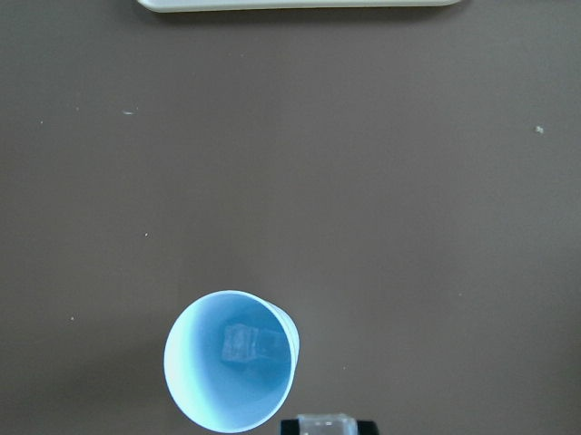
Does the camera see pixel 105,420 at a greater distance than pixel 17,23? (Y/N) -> N
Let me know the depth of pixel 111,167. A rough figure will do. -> 36 centimeters
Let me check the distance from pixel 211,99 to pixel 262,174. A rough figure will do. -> 8 centimeters
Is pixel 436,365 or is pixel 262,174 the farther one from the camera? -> pixel 262,174
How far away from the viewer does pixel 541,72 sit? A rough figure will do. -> 31 centimeters
